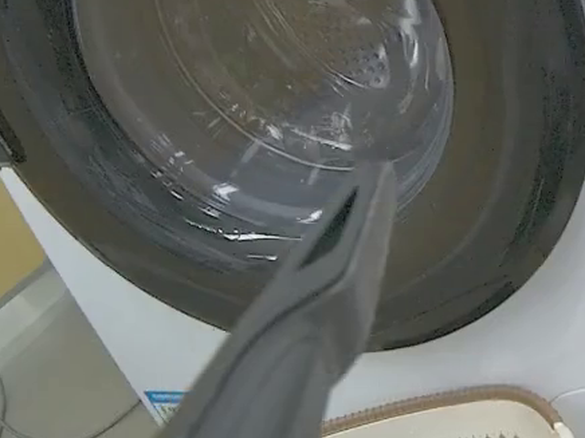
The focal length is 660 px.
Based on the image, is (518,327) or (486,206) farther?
(518,327)

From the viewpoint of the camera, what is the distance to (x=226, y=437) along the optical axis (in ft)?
0.24

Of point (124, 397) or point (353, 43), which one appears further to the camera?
point (124, 397)

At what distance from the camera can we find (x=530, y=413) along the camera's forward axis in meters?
0.55

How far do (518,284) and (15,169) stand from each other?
1.353ft

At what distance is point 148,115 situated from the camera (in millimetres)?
606

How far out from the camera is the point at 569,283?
0.48 metres

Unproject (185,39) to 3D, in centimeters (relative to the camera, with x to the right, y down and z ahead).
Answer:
(-8.3, -14.4, 56.4)

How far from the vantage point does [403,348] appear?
1.959ft

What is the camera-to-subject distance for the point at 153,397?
0.80 meters

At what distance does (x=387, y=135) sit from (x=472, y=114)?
11.3 cm

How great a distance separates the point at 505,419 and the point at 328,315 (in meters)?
0.54

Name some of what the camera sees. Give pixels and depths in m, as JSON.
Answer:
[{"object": "door", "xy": [515, 109], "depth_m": 0.386}]

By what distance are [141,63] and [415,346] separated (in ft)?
1.08

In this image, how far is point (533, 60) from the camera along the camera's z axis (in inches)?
14.15

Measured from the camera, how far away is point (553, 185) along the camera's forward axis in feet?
1.30

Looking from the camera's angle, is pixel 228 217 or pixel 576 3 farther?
pixel 228 217

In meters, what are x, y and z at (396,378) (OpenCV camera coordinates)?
(0.094, 0.147, 0.622)
